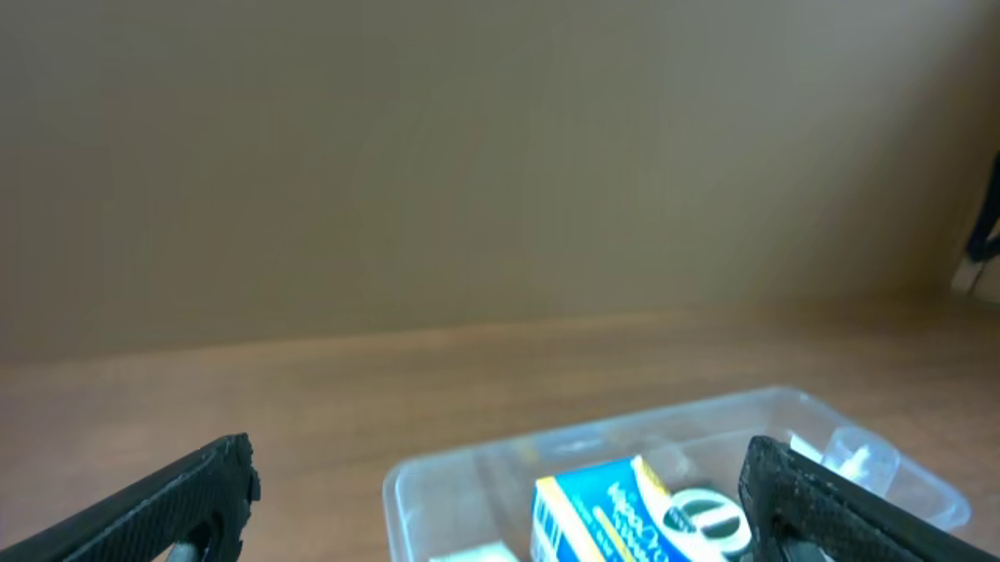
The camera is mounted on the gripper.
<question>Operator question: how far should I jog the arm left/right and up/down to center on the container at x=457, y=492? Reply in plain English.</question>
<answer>2.8 cm to the left and 18.4 cm down should do it.</answer>
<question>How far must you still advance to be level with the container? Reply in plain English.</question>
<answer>15.4 cm more.</answer>
